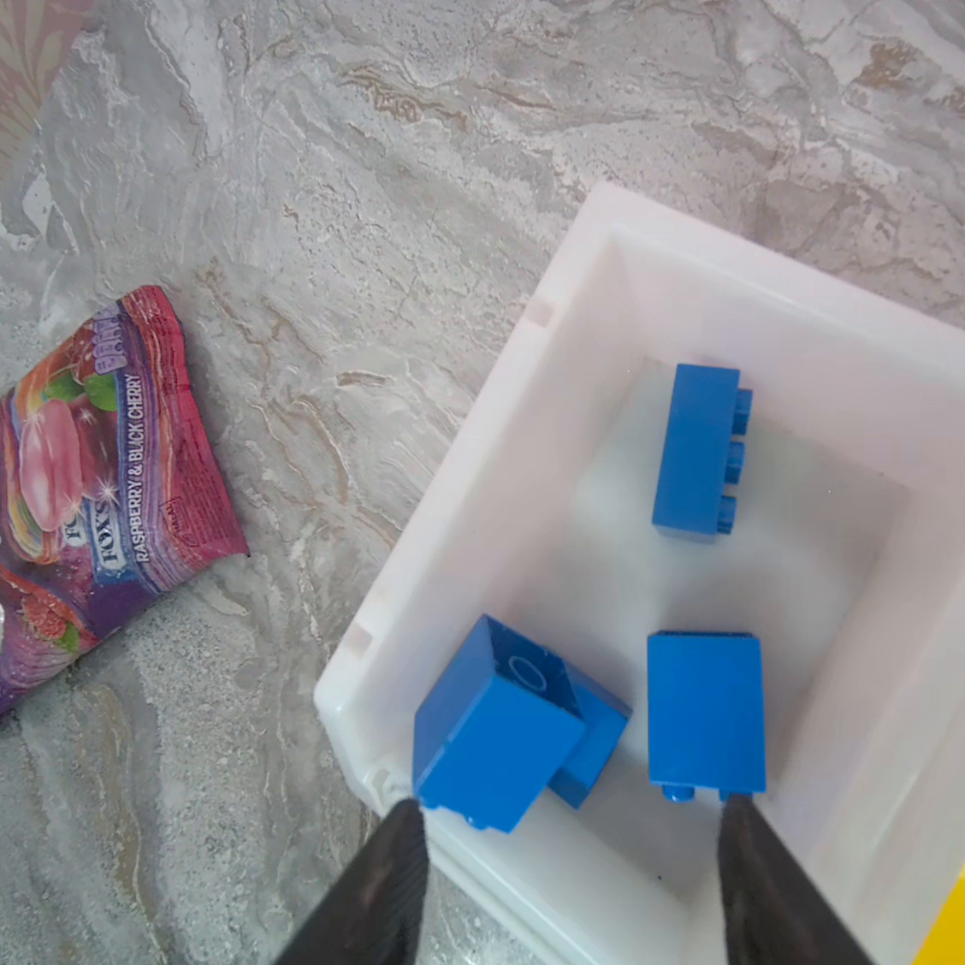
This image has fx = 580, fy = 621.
If this photo were flipped top-to-bottom, on which side would the candy bag at x=75, y=494 appear, right or left?
left
Would the candy bag at x=75, y=494 be right of centre in a horizontally flipped copy of this image?
yes
Poking the blue brick at x=702, y=668 so it moves away from the image's vertical centre line: left or right side?
left
Which border of the image, left or right, is nearer to the blue brick at x=702, y=668?
right
